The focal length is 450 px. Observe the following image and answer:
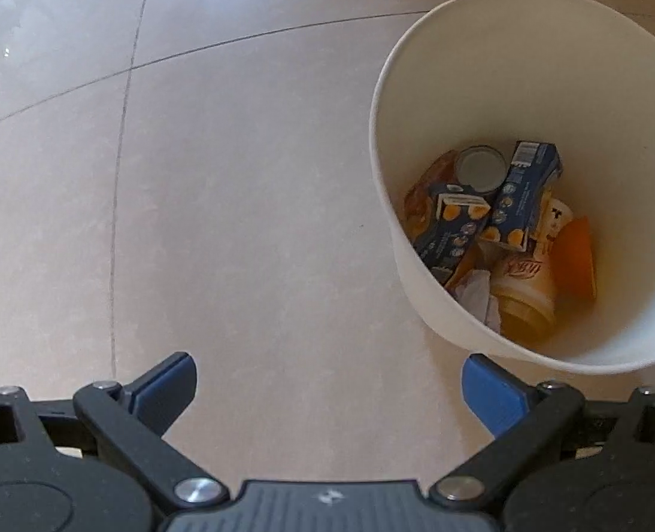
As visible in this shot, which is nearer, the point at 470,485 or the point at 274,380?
the point at 470,485

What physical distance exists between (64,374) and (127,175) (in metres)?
0.27

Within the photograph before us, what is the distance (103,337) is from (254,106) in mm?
331

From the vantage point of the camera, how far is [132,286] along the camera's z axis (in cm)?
49.2

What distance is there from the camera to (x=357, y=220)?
0.46 metres

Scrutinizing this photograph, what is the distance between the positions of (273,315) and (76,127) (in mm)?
427

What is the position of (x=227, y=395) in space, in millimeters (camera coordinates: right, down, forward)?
(-95, 124, 412)

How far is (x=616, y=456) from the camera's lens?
0.202 feet

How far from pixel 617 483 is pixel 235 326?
1.351ft

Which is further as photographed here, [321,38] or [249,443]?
[321,38]

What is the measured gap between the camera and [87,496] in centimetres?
5.6

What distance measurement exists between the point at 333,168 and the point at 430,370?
234mm

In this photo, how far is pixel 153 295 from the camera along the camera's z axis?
1.582 ft

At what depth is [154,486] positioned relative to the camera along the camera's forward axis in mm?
63

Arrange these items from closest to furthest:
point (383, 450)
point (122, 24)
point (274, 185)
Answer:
point (383, 450) < point (274, 185) < point (122, 24)

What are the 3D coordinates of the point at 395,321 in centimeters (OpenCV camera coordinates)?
(6.2, 5.1, 41.0)

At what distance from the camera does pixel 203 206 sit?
1.640 feet

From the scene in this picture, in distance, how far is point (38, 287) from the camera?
522mm

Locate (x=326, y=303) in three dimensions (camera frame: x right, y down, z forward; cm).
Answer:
(-0.1, 3.5, 43.1)

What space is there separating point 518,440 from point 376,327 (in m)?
0.34

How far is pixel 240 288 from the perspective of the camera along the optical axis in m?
0.46

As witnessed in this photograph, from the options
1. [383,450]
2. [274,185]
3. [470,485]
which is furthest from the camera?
[274,185]

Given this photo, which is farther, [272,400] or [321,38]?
[321,38]
